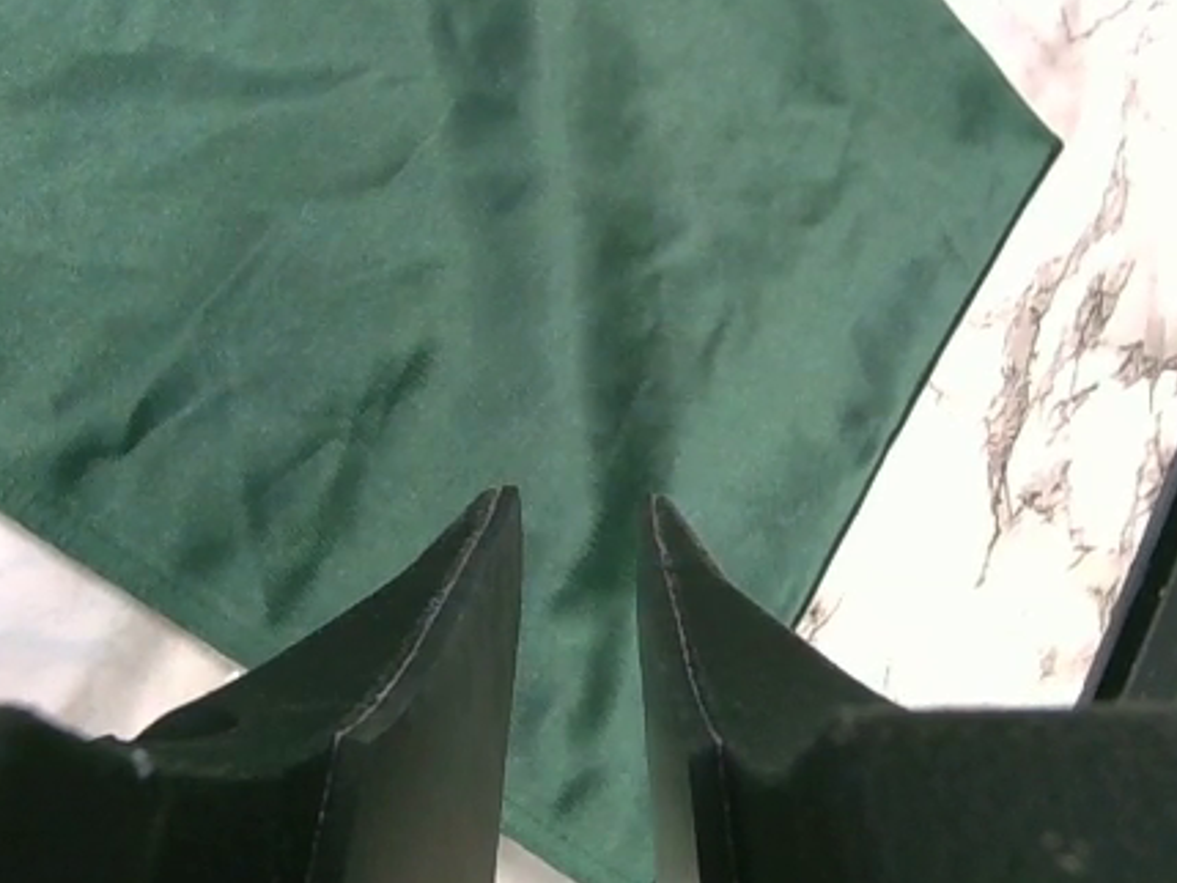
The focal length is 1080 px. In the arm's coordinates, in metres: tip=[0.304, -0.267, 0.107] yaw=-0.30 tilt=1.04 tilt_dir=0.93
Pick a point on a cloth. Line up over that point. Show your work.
Cloth: pixel (421, 127)
Spot straight below the gripper: (381, 503)
Gap right in the image ≈ 0.007 m
Gap up in the image ≈ 0.081 m
Image right, in the arm's axes = (cos(yaw), sin(yaw)) = (cos(-0.30), sin(-0.30)) = (0.955, -0.296)
Image up, in the arm's axes = (-sin(yaw), cos(yaw)) = (0.296, 0.955)
Move = gap right × image right + gap up × image up = 0.007 × (0.955, -0.296) + 0.081 × (0.296, 0.955) = (0.031, 0.075) m
Goal = tip + move = (0.304, -0.267) + (0.031, 0.075) = (0.335, -0.192) m
Length of the move = √(0.031² + 0.075²) = 0.081 m
Lined up already (within 0.02 m)? 0.081 ≥ 0.02, so no
